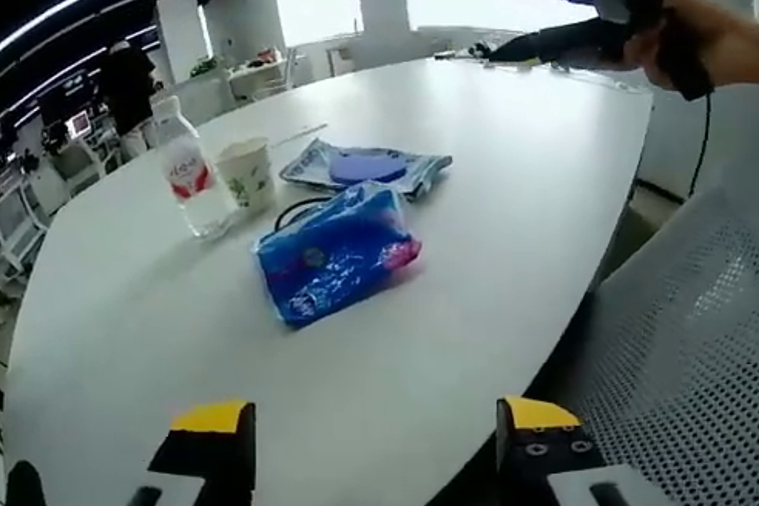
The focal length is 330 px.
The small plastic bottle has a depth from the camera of 31 cm.
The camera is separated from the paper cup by 34 cm.
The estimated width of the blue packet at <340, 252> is 13 cm.
